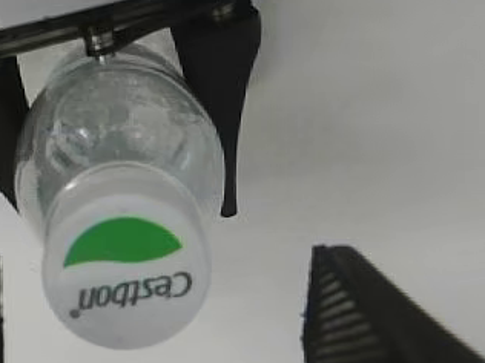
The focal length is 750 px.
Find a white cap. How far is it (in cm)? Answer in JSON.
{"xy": [126, 259], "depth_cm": 13.8}
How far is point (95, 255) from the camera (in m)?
0.137
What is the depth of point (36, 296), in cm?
32.7
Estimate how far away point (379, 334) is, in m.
0.090
